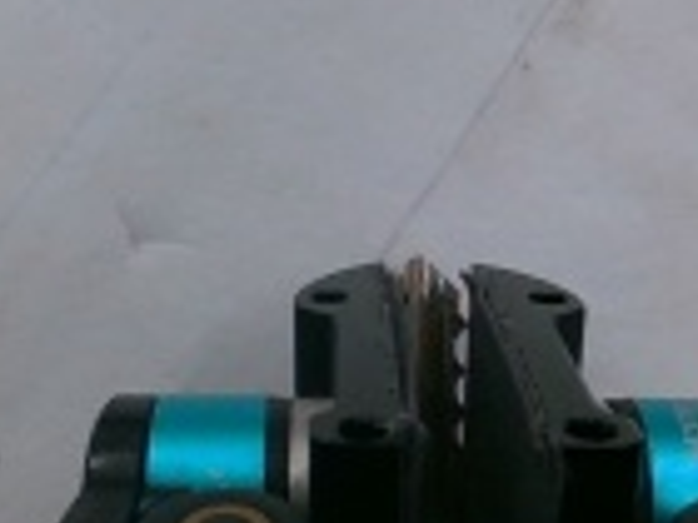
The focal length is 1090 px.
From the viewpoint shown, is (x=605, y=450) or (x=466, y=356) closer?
(x=605, y=450)

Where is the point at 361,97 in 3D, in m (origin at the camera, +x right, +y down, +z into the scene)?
(0.001, -0.019, 0.125)

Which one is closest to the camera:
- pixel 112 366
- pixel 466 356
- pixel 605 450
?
pixel 605 450

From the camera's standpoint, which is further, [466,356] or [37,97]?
[37,97]

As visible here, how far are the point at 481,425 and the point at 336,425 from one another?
0.019 m

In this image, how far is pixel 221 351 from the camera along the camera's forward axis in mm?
119

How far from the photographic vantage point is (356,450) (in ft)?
0.244

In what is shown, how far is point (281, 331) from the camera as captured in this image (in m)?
0.120

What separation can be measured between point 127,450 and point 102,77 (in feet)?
0.192

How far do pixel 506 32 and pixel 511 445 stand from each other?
0.060 metres

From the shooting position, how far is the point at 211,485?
78mm

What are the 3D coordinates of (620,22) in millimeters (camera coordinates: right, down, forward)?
(31, -28, 128)

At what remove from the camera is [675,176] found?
0.124 m

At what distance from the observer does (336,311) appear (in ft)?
0.287

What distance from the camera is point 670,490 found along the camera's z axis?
0.254 ft

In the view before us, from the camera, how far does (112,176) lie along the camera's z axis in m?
0.122

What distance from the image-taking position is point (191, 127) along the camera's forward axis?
0.124m

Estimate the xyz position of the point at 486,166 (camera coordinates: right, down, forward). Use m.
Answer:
(0.015, -0.011, 0.124)

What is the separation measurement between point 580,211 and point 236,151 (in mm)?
39

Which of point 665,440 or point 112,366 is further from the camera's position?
point 112,366

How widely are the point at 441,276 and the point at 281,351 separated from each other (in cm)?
1.9

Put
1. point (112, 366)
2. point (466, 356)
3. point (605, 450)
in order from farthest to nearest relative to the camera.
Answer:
1. point (112, 366)
2. point (466, 356)
3. point (605, 450)
